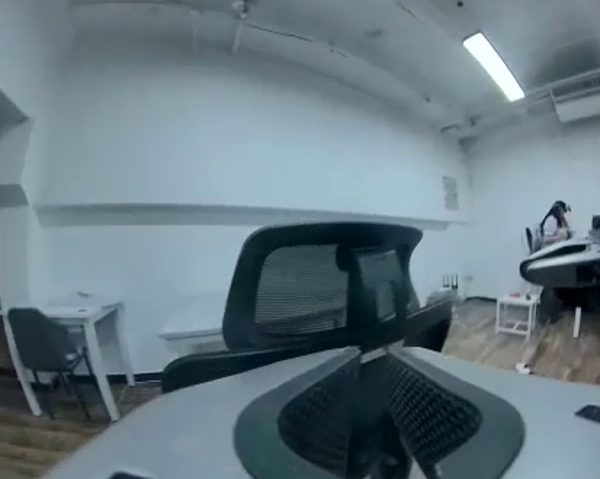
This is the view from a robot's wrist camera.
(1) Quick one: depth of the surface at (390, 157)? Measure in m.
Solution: About 2.4 metres.
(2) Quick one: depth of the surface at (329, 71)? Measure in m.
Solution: About 2.1 metres.
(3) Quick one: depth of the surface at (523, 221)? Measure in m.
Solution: About 2.1 metres.
